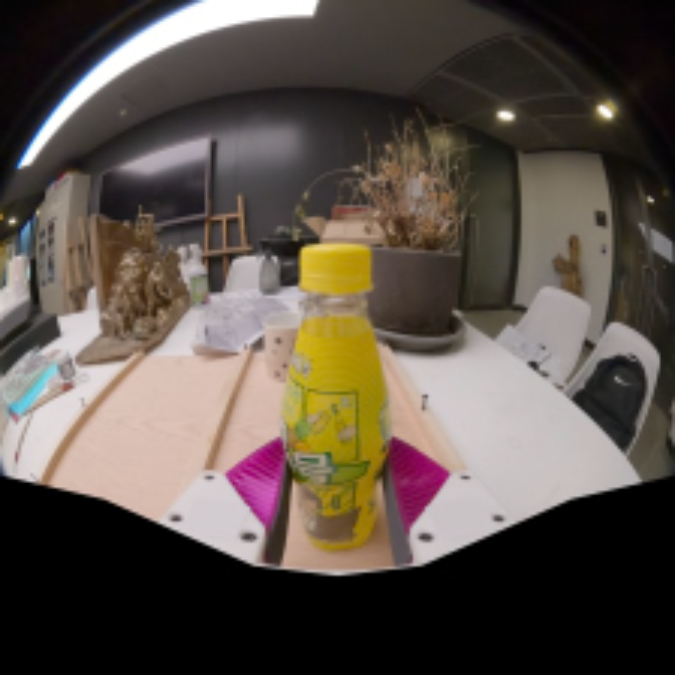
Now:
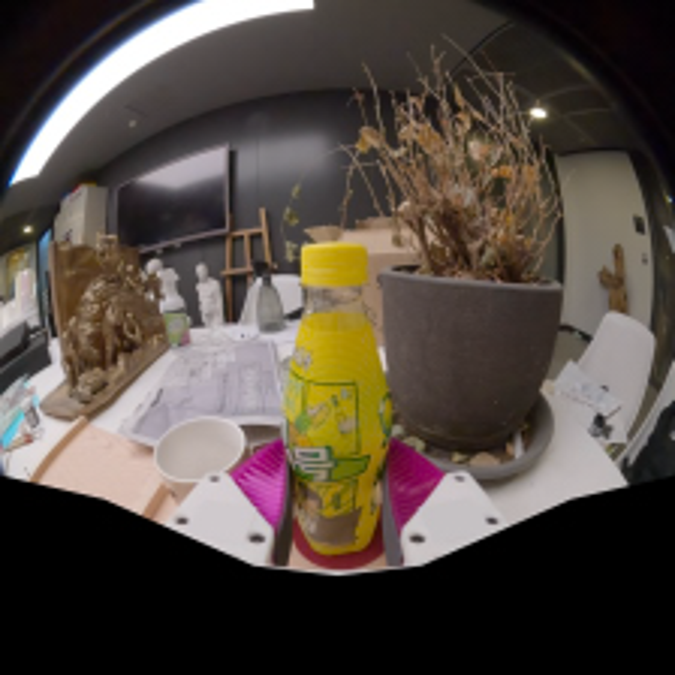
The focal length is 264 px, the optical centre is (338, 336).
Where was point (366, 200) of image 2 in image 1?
[333, 189]
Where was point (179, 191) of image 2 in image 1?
[161, 178]
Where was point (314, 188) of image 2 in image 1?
[288, 177]
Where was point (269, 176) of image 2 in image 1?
[247, 165]
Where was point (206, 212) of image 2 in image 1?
[187, 198]
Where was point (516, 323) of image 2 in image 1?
[428, 268]
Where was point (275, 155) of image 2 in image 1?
[253, 146]
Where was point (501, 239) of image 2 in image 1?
[424, 231]
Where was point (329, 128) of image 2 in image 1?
[305, 123]
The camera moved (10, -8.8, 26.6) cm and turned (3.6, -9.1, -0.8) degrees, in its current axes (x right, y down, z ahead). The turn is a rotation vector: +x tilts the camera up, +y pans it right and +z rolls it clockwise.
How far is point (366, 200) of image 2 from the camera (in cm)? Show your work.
Match in image 1: (333, 189)
Lens distortion: too large to triangulate
Depth: about 210.6 cm
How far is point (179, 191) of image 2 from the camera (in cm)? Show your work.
Match in image 1: (161, 178)
Lens distortion: too large to triangulate
Depth: about 192.4 cm
